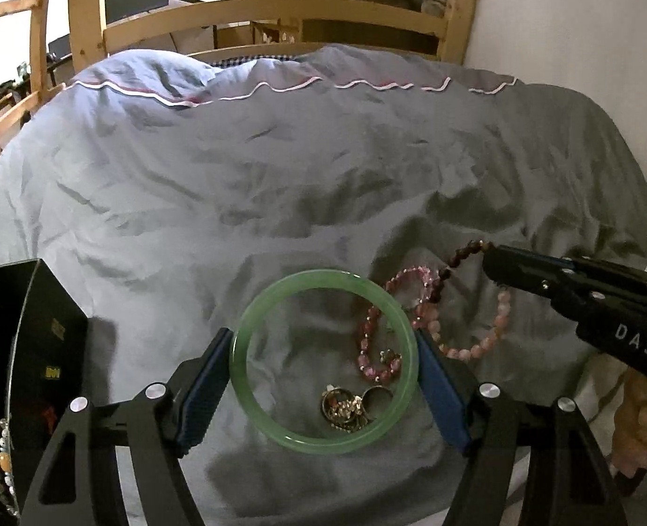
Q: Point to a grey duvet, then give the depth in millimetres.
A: [280, 183], 251 mm
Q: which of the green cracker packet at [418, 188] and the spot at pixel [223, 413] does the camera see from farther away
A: I can't spot any green cracker packet.
